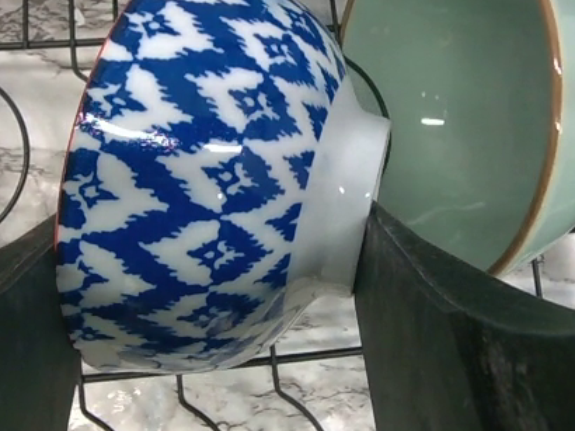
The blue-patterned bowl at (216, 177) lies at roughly 4.1 in from the camera.
